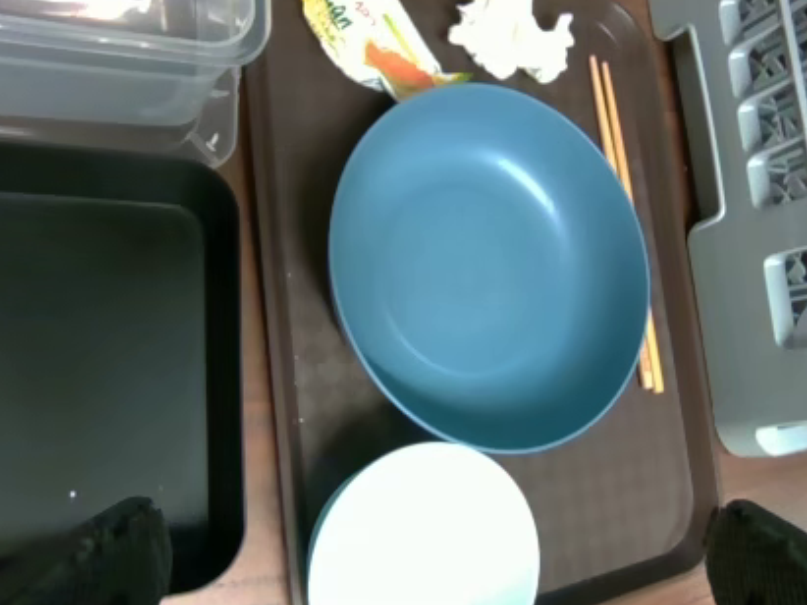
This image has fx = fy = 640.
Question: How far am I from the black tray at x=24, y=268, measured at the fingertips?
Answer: The black tray at x=24, y=268 sits 10.4 inches from the gripper's fingertips.

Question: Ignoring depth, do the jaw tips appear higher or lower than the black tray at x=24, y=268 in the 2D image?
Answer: In the 2D image, the jaw tips appear lower than the black tray at x=24, y=268.

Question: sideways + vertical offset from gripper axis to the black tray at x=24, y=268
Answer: The sideways and vertical offset from the gripper's axis to the black tray at x=24, y=268 is 7.2 inches to the left and 1.4 inches down.

